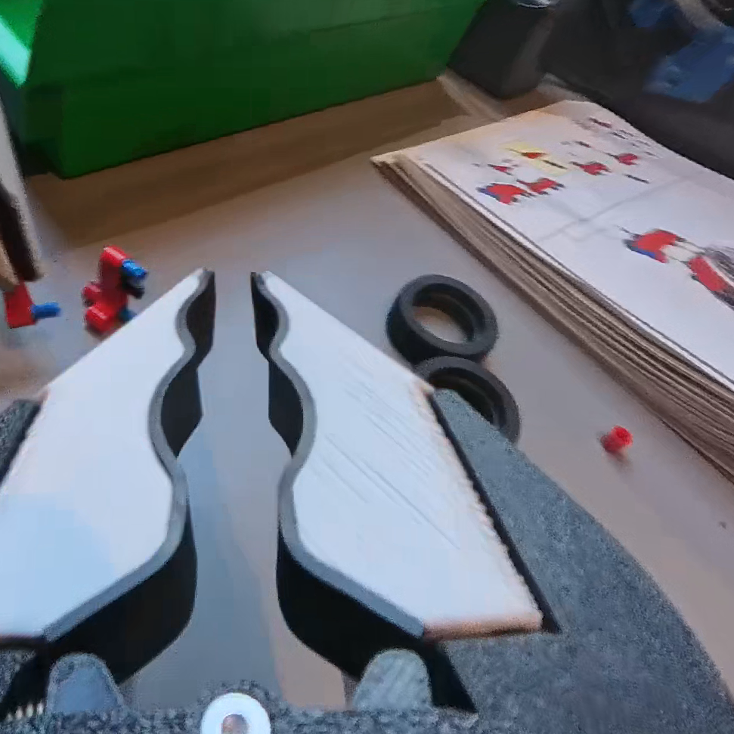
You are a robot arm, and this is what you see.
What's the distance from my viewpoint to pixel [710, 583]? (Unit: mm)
235 mm

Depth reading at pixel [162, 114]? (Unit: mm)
253 mm

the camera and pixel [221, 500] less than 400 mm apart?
yep

